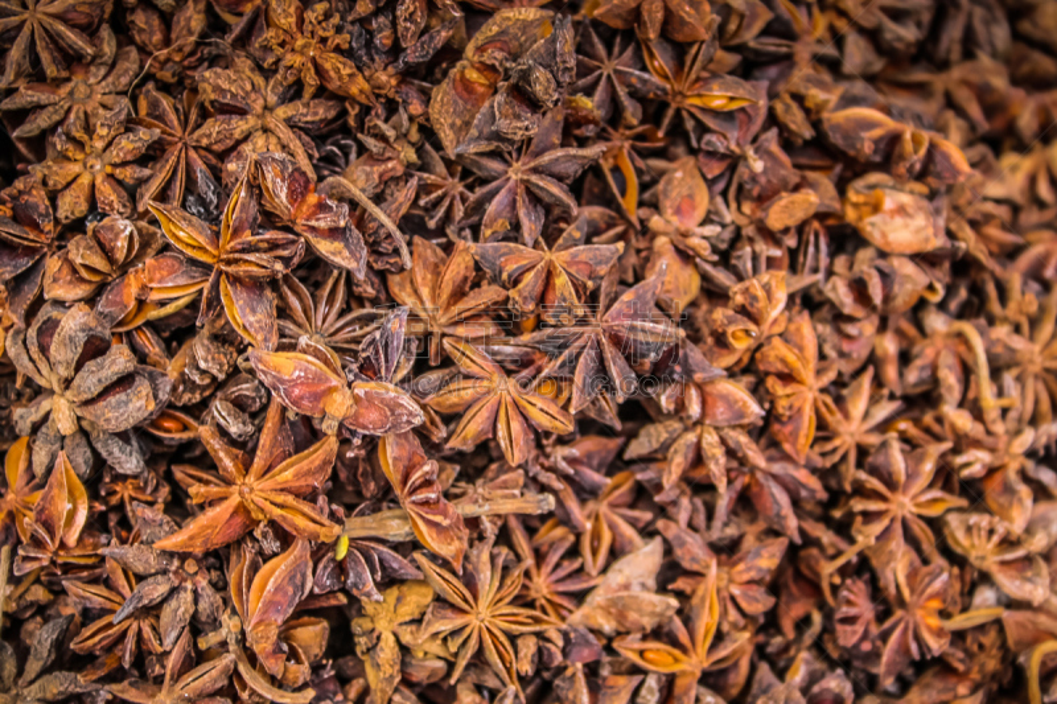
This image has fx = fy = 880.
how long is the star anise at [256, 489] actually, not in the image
About 1.2 in
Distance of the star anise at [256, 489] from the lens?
About 5.3 in
